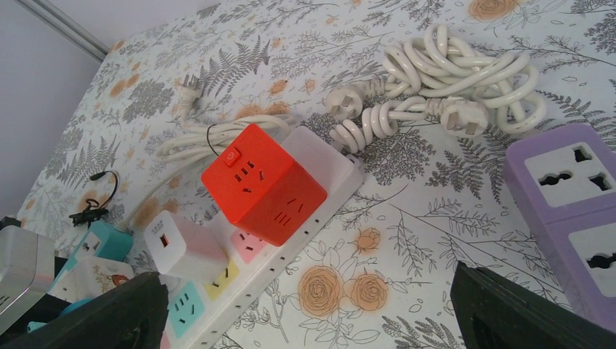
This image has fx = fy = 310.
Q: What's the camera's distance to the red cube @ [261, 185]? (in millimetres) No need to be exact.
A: 204
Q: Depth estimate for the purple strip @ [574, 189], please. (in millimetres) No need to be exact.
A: 177
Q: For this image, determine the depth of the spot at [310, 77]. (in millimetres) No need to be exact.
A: 360
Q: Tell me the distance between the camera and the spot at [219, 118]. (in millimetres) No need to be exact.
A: 403
